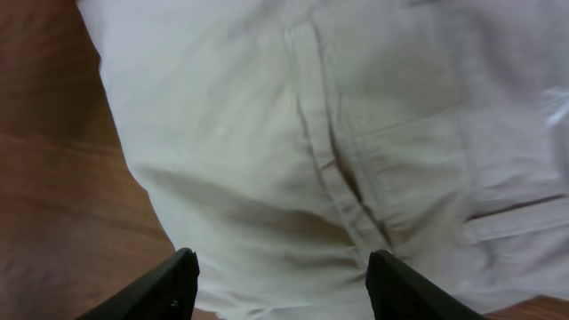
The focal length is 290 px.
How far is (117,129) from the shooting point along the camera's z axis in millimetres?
265

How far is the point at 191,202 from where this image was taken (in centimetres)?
24.8

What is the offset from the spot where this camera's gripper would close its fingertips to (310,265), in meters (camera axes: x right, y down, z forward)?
(0.023, 0.051, 0.137)

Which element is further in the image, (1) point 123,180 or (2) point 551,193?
(1) point 123,180

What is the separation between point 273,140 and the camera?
8.82 inches

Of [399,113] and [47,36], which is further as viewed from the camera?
[47,36]

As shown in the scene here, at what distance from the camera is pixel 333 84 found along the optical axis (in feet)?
0.686

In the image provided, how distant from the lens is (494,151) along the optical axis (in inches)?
7.32

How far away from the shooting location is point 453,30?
0.183 metres

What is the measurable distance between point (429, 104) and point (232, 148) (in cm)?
14.8

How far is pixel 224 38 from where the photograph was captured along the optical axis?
0.732ft

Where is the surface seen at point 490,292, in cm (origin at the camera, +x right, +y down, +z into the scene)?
(14.5, 9.4, 19.9)

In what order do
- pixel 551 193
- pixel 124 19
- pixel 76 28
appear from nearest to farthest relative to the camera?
pixel 551 193 < pixel 124 19 < pixel 76 28

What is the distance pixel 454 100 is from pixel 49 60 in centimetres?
36.4

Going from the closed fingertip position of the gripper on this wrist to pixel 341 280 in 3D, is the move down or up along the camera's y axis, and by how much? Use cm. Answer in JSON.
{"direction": "down", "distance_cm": 6.2}

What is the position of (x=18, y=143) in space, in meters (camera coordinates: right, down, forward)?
(-0.292, -0.017, 0.316)

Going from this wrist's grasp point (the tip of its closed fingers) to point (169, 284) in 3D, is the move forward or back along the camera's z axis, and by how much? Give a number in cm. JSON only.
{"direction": "back", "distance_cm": 2.2}

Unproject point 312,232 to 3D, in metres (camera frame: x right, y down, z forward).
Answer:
(0.024, 0.058, 0.226)

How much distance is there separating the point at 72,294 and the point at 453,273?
0.390m

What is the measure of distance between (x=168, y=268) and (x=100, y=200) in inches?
10.56

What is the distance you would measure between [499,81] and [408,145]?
0.066 metres

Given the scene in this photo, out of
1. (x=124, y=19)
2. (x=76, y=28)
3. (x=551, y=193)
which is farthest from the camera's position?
(x=76, y=28)

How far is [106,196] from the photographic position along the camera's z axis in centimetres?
29.0

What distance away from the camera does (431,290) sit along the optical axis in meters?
0.066

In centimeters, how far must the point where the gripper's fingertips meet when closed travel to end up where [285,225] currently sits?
13.7

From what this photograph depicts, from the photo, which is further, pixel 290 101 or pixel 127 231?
pixel 127 231
